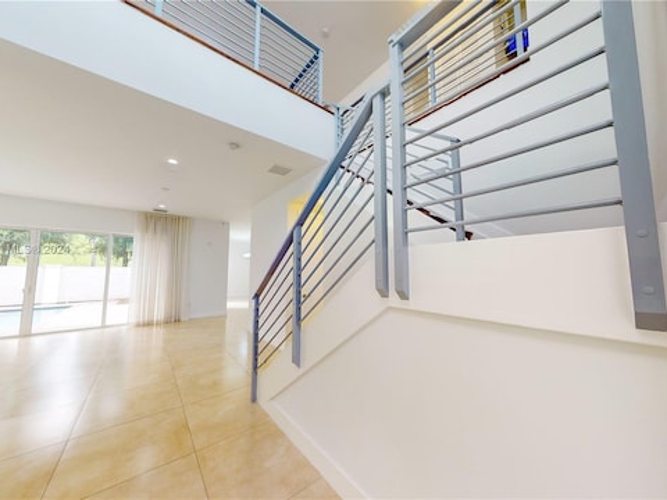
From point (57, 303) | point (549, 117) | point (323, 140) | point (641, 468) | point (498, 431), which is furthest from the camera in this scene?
point (57, 303)

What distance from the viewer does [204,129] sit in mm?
2449

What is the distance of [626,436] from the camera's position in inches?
23.3

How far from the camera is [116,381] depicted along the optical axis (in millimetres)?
2705

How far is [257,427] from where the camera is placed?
75.7 inches

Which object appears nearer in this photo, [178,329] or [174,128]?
[174,128]

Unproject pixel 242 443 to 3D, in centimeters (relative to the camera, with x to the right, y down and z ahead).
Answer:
(-59, 126, 175)

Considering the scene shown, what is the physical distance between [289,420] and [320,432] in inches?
14.1

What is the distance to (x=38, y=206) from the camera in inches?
187

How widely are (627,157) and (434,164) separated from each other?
2039 mm

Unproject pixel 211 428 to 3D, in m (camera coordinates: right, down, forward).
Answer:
(-0.86, 1.26, 1.91)

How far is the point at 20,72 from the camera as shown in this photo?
1836 mm

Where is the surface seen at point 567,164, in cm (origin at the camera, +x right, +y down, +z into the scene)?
(142, -52, 160)

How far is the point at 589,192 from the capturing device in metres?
1.55

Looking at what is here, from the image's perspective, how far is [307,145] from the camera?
9.76 ft

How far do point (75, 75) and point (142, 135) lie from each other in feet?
2.37

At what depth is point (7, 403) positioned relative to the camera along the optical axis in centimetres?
227

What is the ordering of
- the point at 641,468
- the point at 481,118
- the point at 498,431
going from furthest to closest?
the point at 481,118 > the point at 498,431 > the point at 641,468

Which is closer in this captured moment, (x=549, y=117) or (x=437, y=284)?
(x=437, y=284)

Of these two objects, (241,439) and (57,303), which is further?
(57,303)

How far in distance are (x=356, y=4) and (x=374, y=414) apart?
446cm

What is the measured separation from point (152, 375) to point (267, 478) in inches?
82.3

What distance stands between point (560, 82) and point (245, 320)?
19.8 ft
